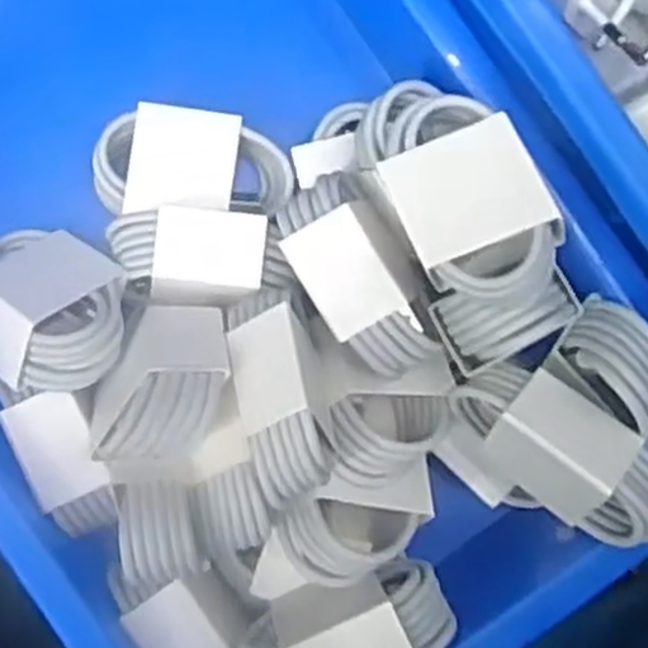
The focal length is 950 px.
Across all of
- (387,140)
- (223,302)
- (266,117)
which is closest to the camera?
(387,140)

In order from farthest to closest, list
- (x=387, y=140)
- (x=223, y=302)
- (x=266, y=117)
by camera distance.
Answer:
1. (x=266, y=117)
2. (x=223, y=302)
3. (x=387, y=140)

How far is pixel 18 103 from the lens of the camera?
1.117 feet

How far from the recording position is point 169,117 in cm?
31.2

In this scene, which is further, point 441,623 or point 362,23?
point 362,23

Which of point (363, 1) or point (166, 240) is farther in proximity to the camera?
point (363, 1)

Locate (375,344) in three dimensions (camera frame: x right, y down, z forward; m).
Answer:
(0.015, 0.006, 0.294)

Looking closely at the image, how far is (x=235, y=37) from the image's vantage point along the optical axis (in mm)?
347

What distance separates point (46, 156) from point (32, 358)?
0.321 ft

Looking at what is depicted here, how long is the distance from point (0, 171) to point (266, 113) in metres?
0.103

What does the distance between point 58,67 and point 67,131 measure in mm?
24

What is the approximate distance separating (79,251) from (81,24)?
0.093 m

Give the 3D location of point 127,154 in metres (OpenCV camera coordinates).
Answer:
(-0.066, -0.057, 0.311)

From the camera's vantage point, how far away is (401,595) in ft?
0.991

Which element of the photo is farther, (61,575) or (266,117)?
(266,117)

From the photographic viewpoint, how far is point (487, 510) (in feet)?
1.111

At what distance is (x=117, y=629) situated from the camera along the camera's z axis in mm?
301

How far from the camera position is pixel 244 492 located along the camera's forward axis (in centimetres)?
29.4

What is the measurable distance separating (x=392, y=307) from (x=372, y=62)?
0.101 metres

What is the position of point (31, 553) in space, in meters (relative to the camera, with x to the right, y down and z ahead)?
(-0.090, 0.071, 0.289)

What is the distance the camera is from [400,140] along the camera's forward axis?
11.02 inches

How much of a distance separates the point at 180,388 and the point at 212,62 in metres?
0.138

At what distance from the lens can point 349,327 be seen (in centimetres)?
28.9
